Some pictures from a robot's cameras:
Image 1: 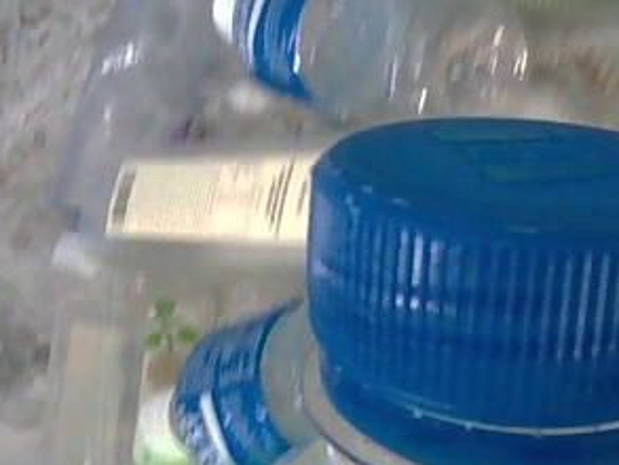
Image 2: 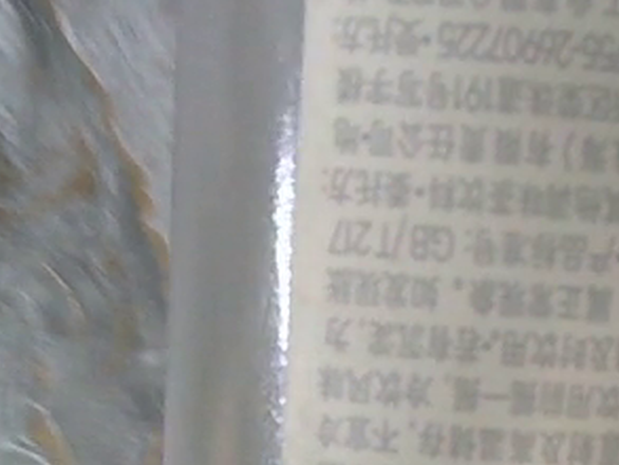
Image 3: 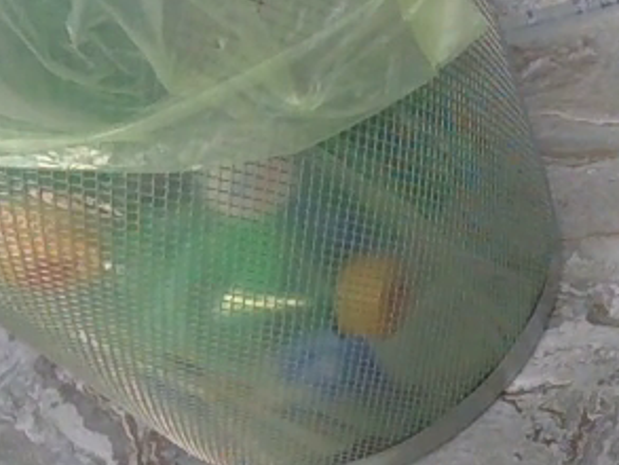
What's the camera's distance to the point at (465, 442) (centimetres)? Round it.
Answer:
Roughly 33 centimetres from the viewpoint.
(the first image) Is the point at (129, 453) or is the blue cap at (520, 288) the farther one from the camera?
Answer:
The point at (129, 453) is deeper.
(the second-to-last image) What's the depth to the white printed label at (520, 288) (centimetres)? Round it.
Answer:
About 6 centimetres from the camera.
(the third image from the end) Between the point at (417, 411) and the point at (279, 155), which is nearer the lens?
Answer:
That's the point at (417, 411).
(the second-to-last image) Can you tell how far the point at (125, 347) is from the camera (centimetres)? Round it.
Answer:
18 centimetres or so.
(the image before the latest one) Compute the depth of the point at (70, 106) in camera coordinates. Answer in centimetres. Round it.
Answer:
About 19 centimetres.
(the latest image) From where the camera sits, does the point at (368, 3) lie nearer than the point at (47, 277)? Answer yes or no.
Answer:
yes
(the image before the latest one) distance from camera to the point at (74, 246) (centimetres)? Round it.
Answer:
Roughly 18 centimetres from the viewpoint.
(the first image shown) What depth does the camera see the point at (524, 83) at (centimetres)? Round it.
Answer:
Approximately 31 centimetres.
